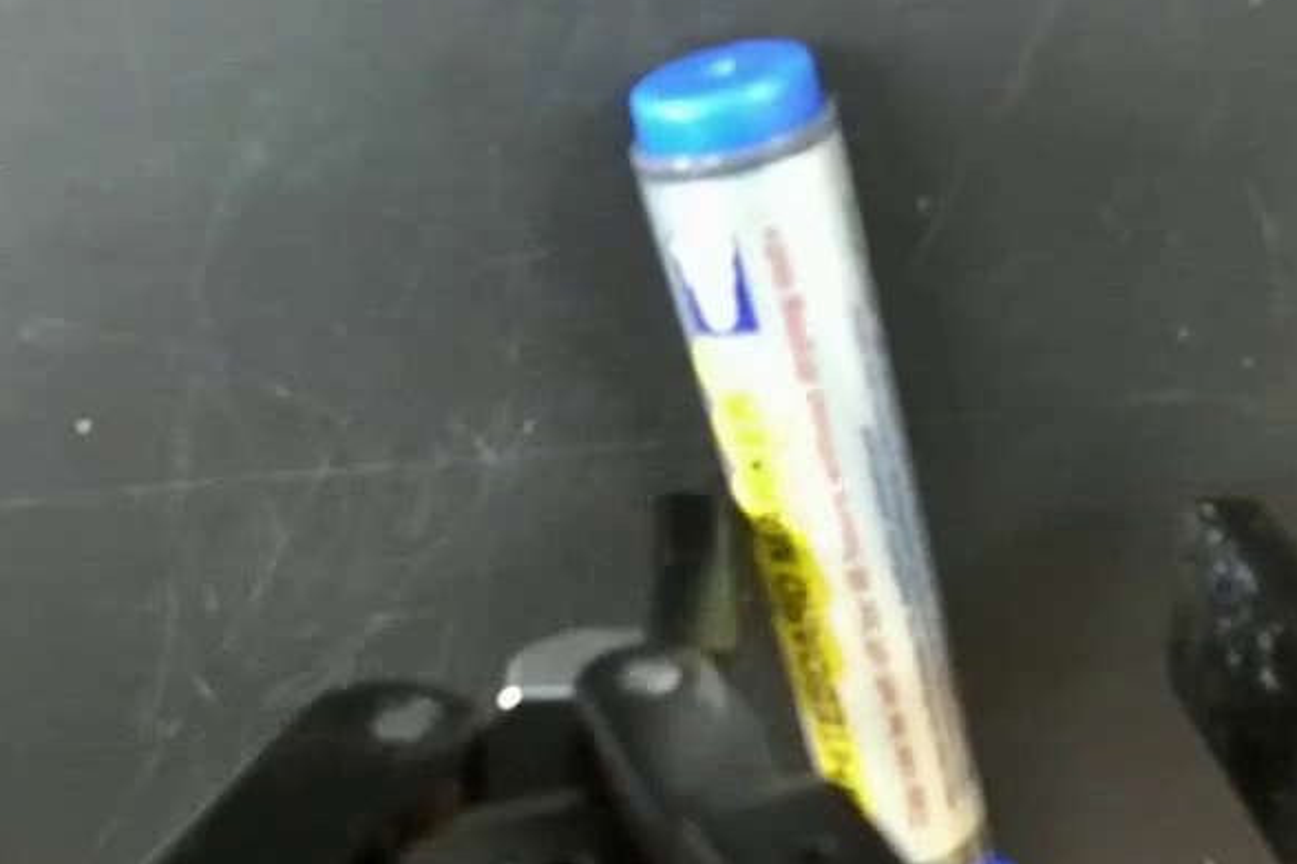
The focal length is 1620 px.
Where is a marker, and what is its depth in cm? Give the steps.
Location: (818, 460)
Endpoints: (727, 489), (907, 446)
Span in the image = sqrt((907 - 727)**2 + (489 - 446)**2) = 185 px
True span ~ 1.8 cm
Depth = focal length * true span / span in the image = 1620 * 1.8 / 185 = 15.8 cm
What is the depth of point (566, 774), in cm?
12.1
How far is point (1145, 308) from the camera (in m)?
0.17
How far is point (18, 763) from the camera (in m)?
0.18
